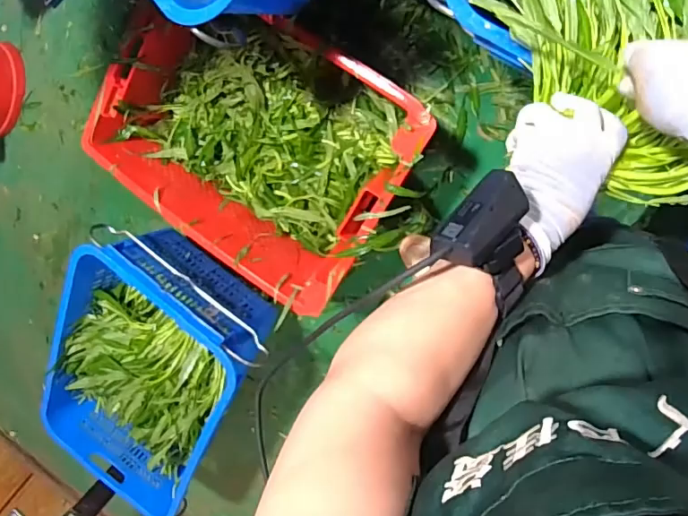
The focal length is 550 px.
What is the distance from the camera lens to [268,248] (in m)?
1.104

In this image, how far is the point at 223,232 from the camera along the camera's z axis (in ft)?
3.509

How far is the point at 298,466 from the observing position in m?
0.248

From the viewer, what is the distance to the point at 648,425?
0.184 m

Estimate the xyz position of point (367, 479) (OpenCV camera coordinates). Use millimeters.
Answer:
(7, 101, 239)

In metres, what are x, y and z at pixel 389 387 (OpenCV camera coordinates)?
(0.023, 0.067, 0.284)

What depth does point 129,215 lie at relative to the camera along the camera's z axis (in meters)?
1.497

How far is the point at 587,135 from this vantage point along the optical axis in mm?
390

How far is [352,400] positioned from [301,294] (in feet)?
2.400

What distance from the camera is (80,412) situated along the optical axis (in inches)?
53.76

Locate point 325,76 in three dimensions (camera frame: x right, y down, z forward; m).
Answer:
(-0.046, -0.339, 1.007)

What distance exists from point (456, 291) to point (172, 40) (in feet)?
3.303

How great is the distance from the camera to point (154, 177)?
1.094 m

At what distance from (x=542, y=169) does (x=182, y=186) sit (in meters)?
0.886

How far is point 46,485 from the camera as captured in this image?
2113 mm
